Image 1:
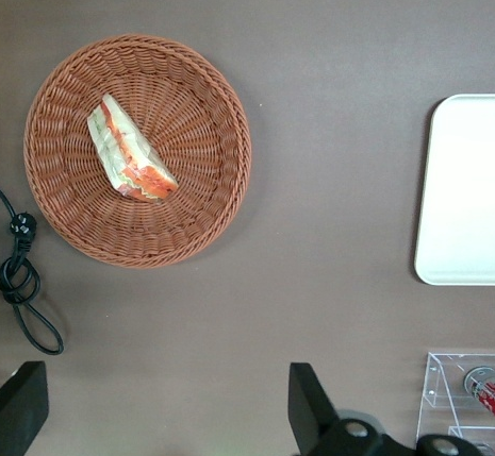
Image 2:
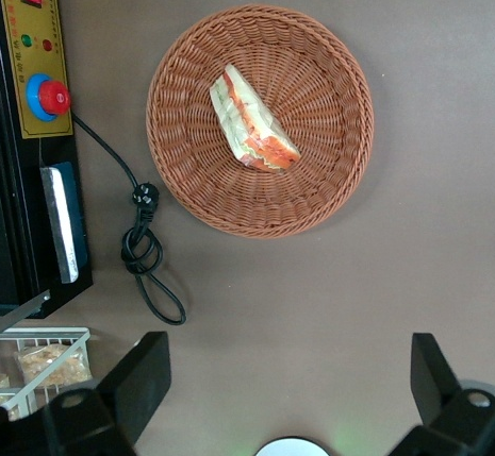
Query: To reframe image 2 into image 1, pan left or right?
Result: right
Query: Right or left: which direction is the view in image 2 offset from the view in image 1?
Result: left
